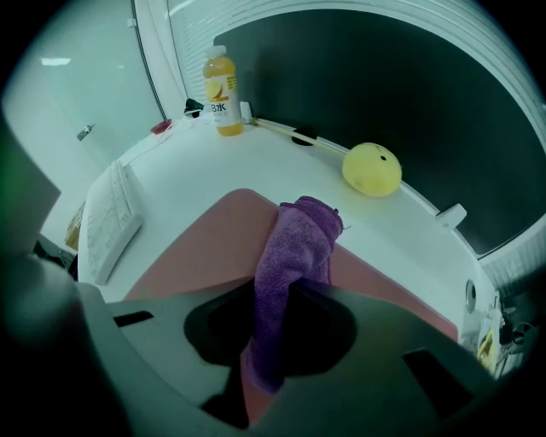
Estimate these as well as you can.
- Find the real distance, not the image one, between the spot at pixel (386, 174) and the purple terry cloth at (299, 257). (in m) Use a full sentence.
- The purple terry cloth at (299, 257) lies at a distance from the spot at pixel (386, 174) of about 0.147 m.
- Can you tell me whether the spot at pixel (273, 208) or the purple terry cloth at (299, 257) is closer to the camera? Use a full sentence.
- Comparing the spot at pixel (273, 208) with the purple terry cloth at (299, 257), the nearer to the camera is the purple terry cloth at (299, 257).
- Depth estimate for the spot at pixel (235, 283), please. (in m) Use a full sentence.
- The z-distance from the camera to the spot at pixel (235, 283) is 0.084 m.
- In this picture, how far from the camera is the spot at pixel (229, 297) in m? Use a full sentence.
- Measured from the camera, the spot at pixel (229, 297) is 0.065 m away.
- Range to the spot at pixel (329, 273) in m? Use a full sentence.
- Relative to the camera, the spot at pixel (329, 273) sits at a depth of 0.118 m.
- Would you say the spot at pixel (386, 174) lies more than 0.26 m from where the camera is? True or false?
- false
